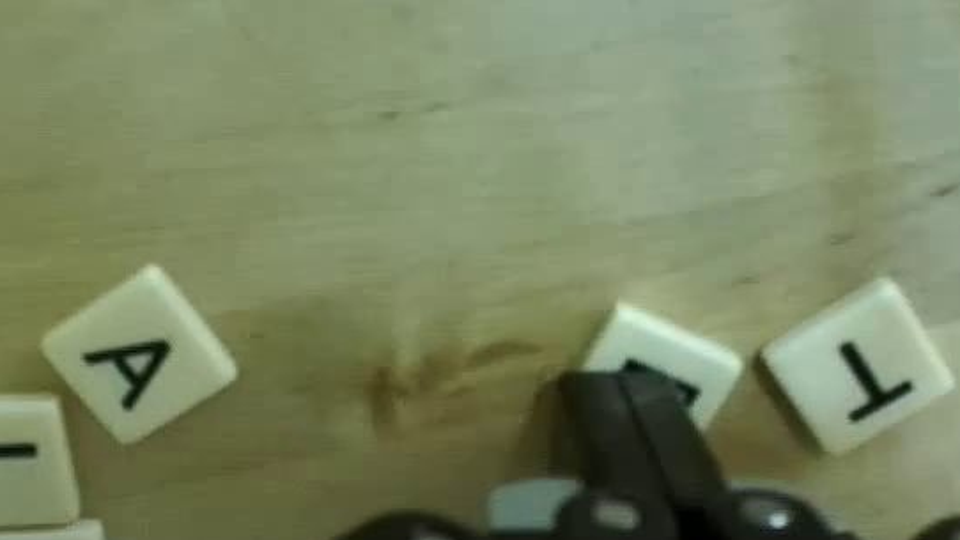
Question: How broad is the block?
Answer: ~2.0 centimeters

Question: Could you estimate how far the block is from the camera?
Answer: ~16.8 centimeters

